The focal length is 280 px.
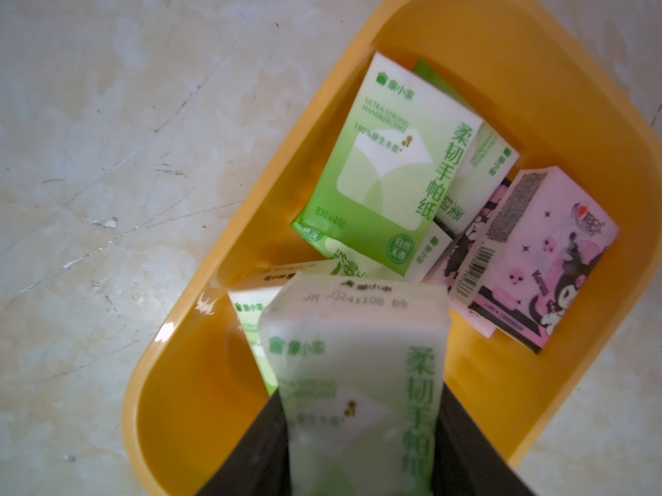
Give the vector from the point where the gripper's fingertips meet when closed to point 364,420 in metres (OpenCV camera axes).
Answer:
(-0.001, -0.006, -0.020)

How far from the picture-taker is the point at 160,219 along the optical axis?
17.9 centimetres

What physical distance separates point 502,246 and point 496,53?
0.085 meters

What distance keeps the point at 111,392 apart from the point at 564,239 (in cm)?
27.3

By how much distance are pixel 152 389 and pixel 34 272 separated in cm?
12.1

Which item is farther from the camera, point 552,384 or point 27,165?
point 27,165

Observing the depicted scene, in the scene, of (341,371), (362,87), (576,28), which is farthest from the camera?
(576,28)

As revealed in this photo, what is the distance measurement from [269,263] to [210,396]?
0.243ft

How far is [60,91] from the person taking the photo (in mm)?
169

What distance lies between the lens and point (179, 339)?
12.7 centimetres

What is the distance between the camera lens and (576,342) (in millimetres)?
128

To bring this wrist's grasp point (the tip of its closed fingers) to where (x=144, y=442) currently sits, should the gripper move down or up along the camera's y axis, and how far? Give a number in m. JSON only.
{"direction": "down", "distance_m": 0.025}

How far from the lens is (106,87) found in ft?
0.554

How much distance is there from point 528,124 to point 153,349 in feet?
0.675

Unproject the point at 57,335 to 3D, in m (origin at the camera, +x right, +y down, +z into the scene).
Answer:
(-0.164, 0.049, 0.185)

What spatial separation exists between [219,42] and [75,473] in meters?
0.265

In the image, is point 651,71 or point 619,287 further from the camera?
point 651,71

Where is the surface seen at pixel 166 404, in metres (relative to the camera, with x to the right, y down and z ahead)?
(-0.073, 0.066, 0.133)

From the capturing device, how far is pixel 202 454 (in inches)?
5.59

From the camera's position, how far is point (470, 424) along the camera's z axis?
0.070 metres

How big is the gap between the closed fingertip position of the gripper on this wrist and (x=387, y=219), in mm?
69

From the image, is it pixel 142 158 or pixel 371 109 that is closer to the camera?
pixel 371 109

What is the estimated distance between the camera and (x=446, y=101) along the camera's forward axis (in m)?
0.116

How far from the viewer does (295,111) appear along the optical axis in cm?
17.2

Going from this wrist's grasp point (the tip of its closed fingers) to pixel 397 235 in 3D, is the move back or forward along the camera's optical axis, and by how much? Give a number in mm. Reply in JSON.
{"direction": "forward", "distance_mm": 27}

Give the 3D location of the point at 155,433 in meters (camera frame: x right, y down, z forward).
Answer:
(-0.074, 0.074, 0.127)

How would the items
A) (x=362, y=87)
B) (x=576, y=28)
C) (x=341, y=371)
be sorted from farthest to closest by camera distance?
(x=576, y=28) → (x=362, y=87) → (x=341, y=371)
